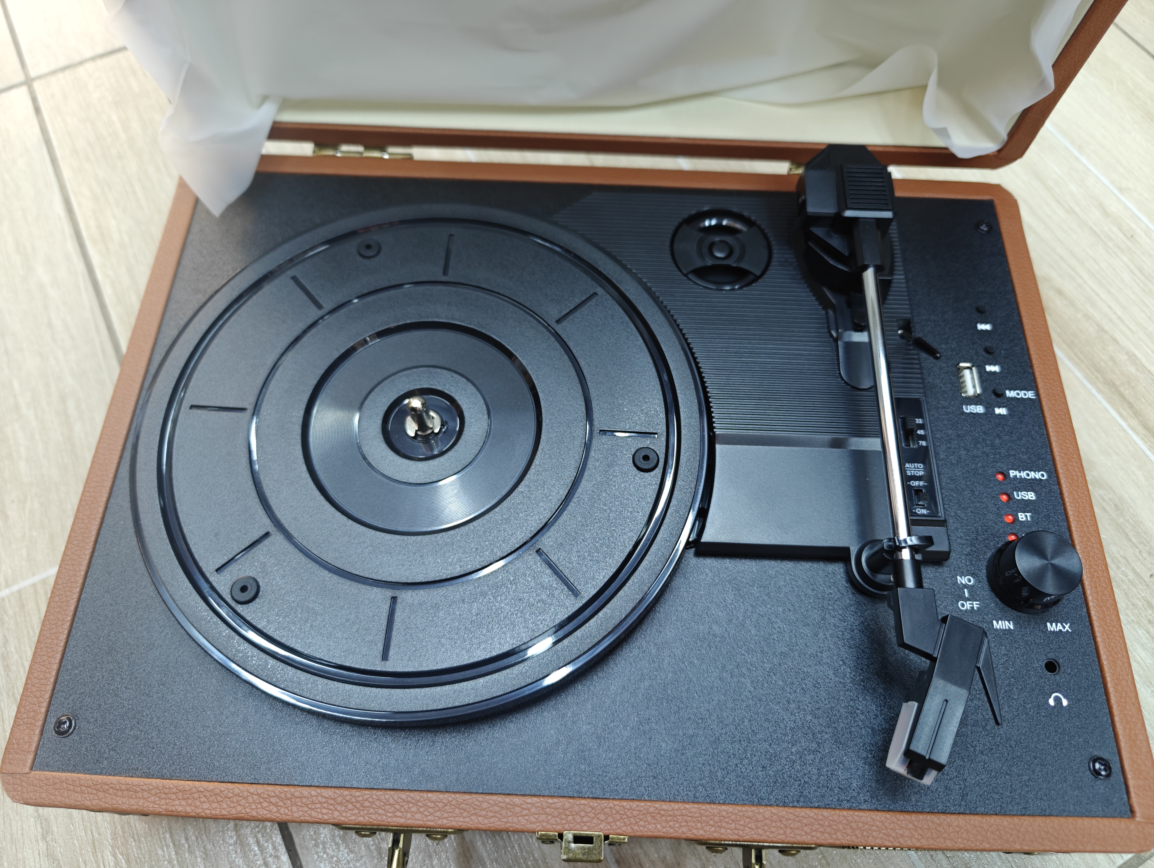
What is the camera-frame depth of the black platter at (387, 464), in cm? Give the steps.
Opposite edges: (132, 464), (705, 464)
Physical size across the view ≈ 20.3 cm
Size in the image = 705 − 132 = 573 px
Focal length ≈ 800 px
Depth = focal length × physical size / size in the image = 800 × 20.3 / 573 = 28.3 cm
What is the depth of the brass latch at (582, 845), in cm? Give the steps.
Opposite edges: (537, 839), (628, 841)
Physical size across the view ≈ 2.8 cm
Size in the image = √((628 − 537)² + (841 − 839)²) = 91 px
Depth = focal length × physical size / size in the image = 800 × 2.8 / 91 = 24.6 cm
